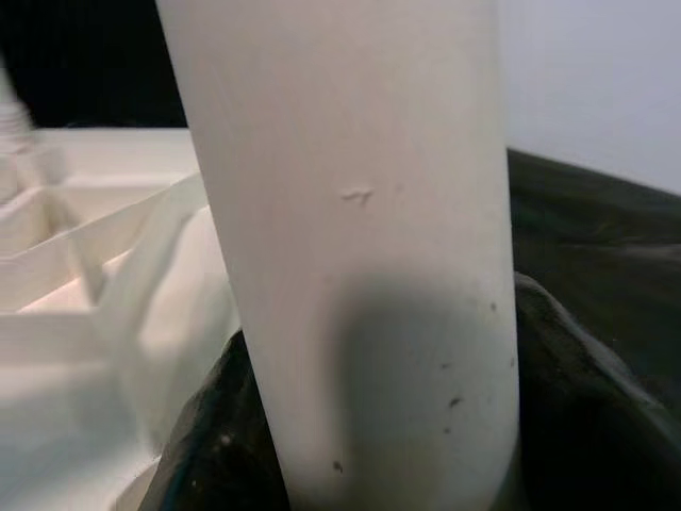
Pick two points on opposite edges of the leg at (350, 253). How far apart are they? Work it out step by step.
Actual size: about 3.9 cm
Endpoints: (226, 261), (510, 243)
Size in pixels = sqrt((510 - 226)^2 + (261 - 243)^2) = 285 px
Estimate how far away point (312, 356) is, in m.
0.055
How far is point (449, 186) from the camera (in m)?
0.053
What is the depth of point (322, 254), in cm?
5.3
